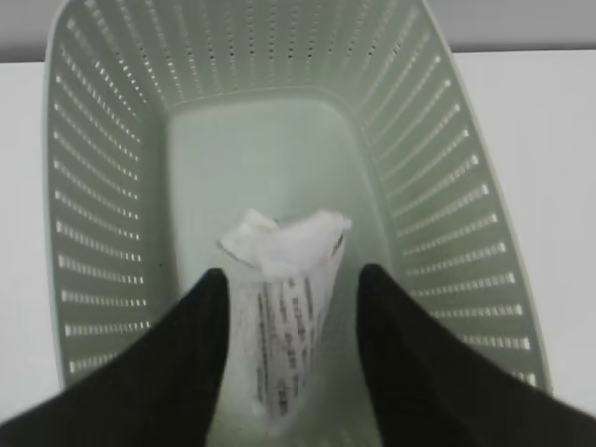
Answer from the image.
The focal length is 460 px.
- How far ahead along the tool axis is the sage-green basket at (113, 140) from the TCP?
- 87 millimeters in the pointing direction.
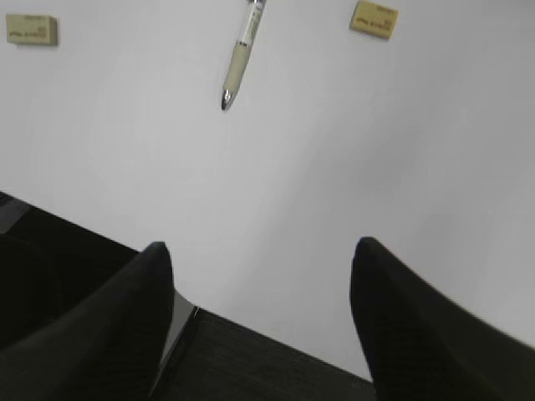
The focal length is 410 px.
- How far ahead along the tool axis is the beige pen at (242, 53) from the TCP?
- 229 millimeters in the pointing direction.
